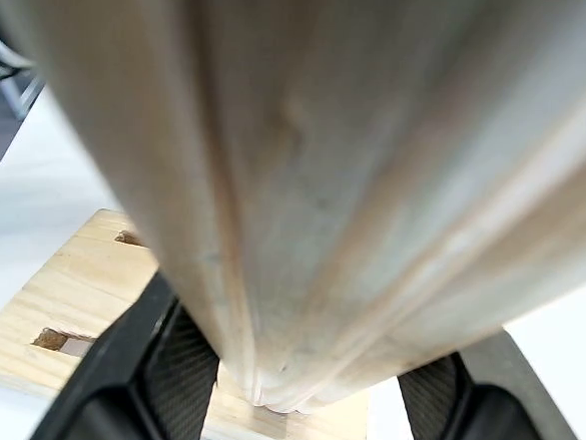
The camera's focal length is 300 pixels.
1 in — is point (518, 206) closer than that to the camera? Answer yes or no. No.
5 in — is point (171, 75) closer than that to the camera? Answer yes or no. Yes.
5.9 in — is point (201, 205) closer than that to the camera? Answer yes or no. Yes.
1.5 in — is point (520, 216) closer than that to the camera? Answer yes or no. No.
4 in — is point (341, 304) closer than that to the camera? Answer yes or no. Yes.
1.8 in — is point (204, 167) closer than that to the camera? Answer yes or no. No.
